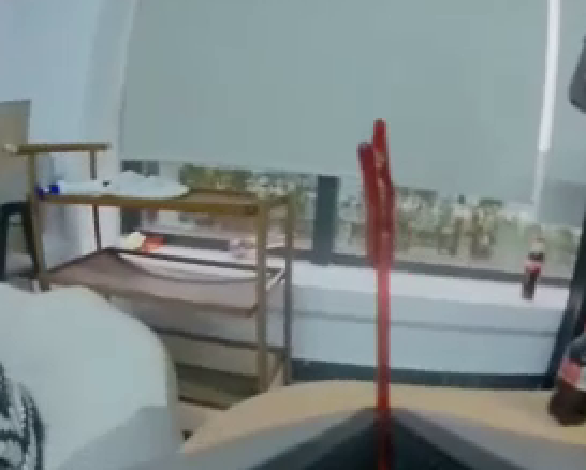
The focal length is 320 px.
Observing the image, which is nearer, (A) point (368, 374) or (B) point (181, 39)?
(A) point (368, 374)

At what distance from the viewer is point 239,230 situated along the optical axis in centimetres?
149.9

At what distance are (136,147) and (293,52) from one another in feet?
2.407

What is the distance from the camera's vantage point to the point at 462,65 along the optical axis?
3.281ft

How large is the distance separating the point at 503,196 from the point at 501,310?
438 millimetres

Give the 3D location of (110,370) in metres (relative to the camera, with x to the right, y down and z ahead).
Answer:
(-0.366, 0.258, 0.595)

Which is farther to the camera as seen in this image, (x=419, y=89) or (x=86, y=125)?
(x=86, y=125)

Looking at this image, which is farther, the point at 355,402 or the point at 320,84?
the point at 320,84

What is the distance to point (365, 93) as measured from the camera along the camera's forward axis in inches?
43.09

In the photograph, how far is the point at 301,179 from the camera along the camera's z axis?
1.336 meters

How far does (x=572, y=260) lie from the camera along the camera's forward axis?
1.089m

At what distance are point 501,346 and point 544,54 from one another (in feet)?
3.753

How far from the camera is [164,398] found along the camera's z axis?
54.6 centimetres

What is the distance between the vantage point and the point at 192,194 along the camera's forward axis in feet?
2.969

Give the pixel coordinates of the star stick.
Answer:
(383,353)

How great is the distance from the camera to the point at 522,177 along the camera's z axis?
1.018 m

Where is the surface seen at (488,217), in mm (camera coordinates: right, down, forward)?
(801, -76, 1180)

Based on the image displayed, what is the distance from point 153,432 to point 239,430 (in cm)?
25.1
